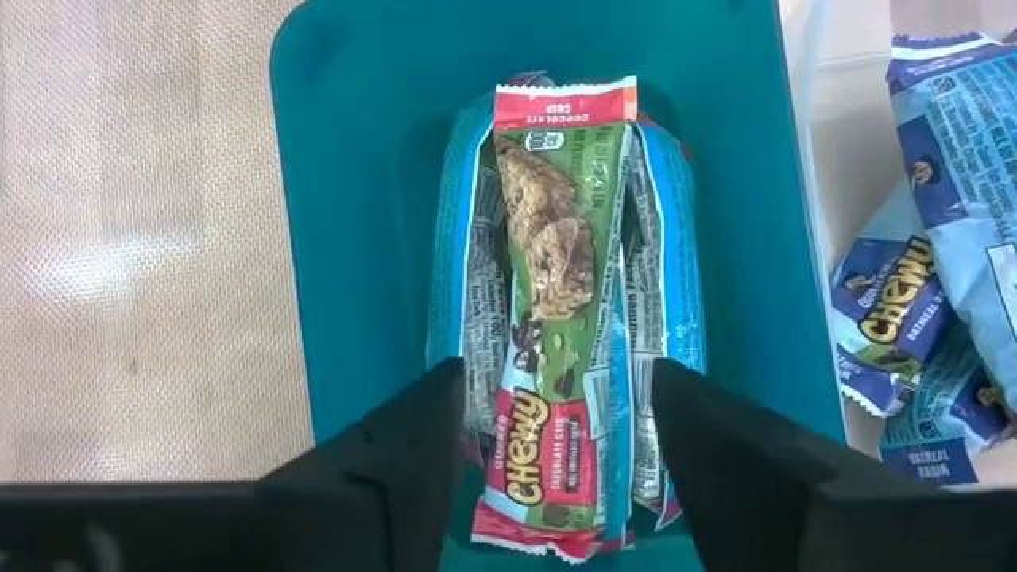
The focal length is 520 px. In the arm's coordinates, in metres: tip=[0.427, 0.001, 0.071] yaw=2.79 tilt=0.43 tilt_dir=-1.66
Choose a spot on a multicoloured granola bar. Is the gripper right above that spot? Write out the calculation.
Multicoloured granola bar: pixel (549, 302)
Spot straight below the gripper: (562, 361)
Gap right in the picture ≈ -0.004 m
Gap up in the picture ≈ 0.017 m
Picture right, in the arm's axes = (cos(yaw), sin(yaw)) = (cos(2.79), sin(2.79)) = (-0.939, 0.344)
Picture up, in the arm's axes = (-sin(yaw), cos(yaw)) = (-0.344, -0.939)
Move = gap right * picture right + gap up * picture up = -0.004 * (-0.939, 0.344) + 0.017 * (-0.344, -0.939) = (-0.002, -0.017) m
New position = tip + move = (0.427, 0.001) + (-0.002, -0.017) = (0.425, -0.016) m
Distance to move = sqrt((-0.002)^2 + (-0.017)^2) = 0.017 m
Lined up (within 0.02 m)? 0.017 < 0.02, so yes
